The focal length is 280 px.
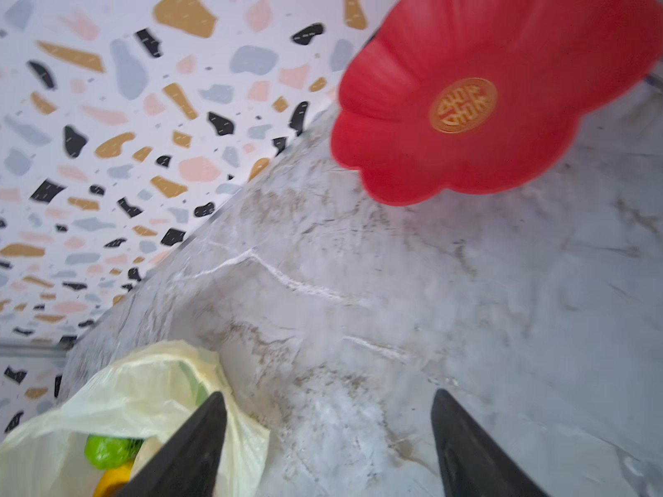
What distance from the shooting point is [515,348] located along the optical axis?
201 mm

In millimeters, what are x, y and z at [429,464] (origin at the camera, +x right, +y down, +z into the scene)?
(73, 150, 209)

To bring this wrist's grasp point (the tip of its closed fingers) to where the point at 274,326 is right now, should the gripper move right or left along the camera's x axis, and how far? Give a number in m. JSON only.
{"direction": "left", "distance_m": 0.069}

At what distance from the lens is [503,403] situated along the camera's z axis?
0.641 ft

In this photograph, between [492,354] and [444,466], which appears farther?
[492,354]

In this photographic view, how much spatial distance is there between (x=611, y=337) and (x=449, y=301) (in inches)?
3.82

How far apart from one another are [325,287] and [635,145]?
0.892 feet

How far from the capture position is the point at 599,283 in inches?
7.30

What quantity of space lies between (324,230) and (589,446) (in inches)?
10.63

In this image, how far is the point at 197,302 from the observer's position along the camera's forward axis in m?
0.449

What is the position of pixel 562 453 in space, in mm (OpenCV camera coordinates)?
(142, 117, 172)

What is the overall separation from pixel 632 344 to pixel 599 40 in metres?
0.199

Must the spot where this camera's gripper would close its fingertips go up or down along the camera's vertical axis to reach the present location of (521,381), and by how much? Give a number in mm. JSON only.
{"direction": "down", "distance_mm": 35}

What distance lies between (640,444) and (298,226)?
1.075 ft

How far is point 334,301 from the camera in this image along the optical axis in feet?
0.985

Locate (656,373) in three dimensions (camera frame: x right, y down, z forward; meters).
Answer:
(0.186, 0.067, 0.161)

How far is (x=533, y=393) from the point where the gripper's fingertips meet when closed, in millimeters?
169

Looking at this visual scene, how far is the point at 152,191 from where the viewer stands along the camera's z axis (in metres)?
0.472

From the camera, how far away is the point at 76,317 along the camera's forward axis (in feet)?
2.211

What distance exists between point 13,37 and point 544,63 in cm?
52.6

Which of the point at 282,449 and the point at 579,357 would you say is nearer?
the point at 579,357

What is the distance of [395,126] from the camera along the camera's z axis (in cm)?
31.7

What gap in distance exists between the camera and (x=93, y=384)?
0.275 meters

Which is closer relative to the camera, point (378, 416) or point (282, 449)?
point (378, 416)

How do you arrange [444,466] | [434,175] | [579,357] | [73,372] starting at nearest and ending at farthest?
[444,466], [579,357], [434,175], [73,372]

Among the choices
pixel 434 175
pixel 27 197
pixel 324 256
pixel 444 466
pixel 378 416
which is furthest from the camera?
pixel 27 197

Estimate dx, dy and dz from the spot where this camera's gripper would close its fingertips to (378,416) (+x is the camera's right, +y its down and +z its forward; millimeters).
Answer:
(41, 84, 144)
